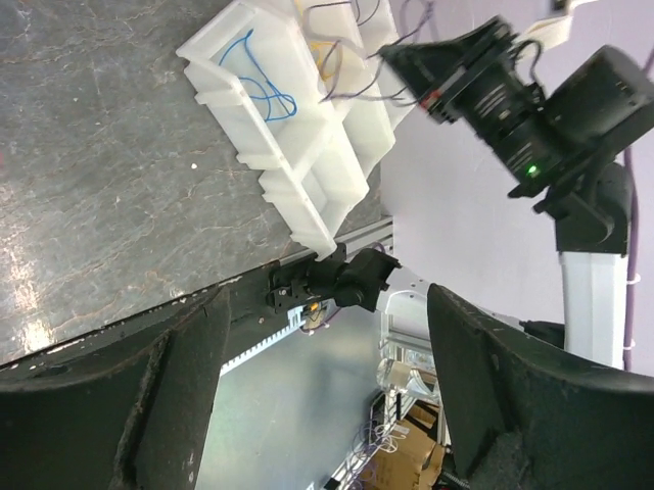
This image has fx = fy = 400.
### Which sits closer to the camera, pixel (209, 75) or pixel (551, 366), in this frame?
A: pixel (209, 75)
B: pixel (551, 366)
B

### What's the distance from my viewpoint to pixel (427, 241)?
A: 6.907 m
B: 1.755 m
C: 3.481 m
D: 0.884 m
D

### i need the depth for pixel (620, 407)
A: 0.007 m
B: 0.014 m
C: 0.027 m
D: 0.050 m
D

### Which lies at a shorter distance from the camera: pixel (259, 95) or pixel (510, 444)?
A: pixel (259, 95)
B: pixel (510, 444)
B

